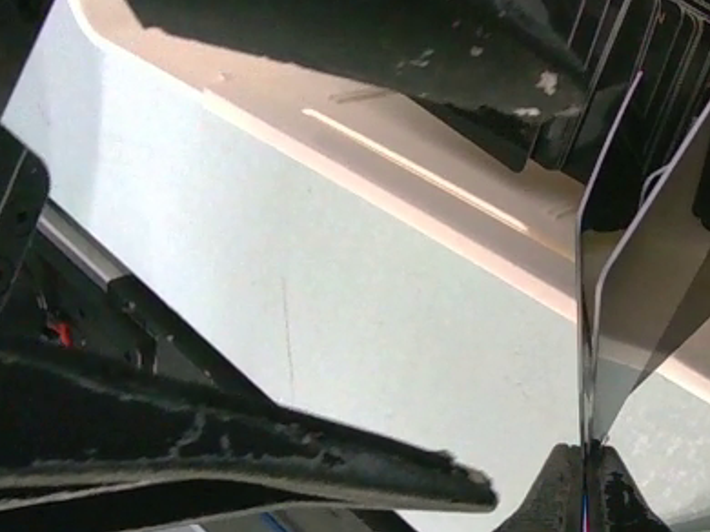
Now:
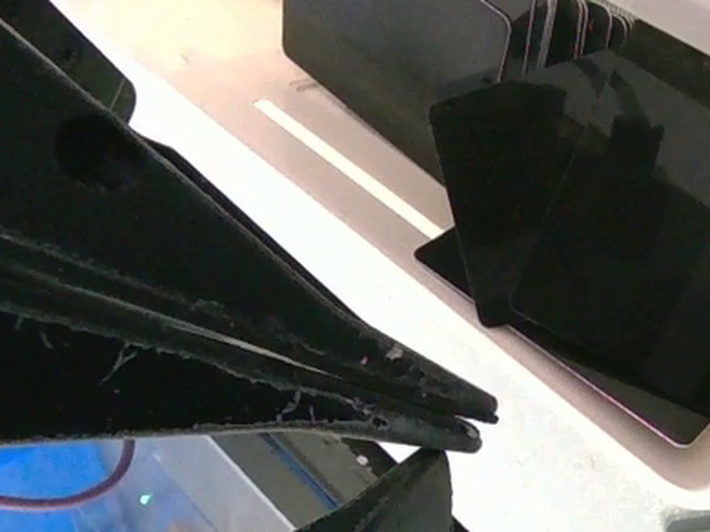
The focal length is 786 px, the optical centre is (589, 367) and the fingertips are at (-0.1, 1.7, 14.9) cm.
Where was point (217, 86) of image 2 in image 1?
[260, 96]
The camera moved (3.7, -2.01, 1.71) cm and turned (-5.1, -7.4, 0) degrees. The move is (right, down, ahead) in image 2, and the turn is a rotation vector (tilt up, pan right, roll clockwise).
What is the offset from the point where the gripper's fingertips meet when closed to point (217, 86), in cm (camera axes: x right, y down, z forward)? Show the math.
Same point in image 1: (260, 96)
Lens distortion: small
Without the rotation = (260, 96) rotated by (5.1, 7.4, 0) degrees = (365, 29)
Shift in x = 365 − 217 = 148 px
Pixels from centre = 365 − 589 = -224 px
Depth = (focal length × move right − pixels from centre × move ahead) / shift = (786 × 3.7 − (-224) × 1.71) / 148 = (2908.2 − (-383.04)) / 148 = 3291.24 / 148 = 22.2 cm
Right of the camera = (x − centre x) × depth / focal length = (217 − 589) × 22.2 / 786 = -10.5 cm
Down from the camera = (y − centre y) × depth / focal length = (86 − 367) × 22.2 / 786 = -7.9 cm
From the fingertips = (right, down, depth) − fingertips = (-10.5, -7.9, 22.2) − (-0.1, 1.7, 14.9) = (-10.4, -9.6, 7.3) cm
Is that point where the fingertips would close? no
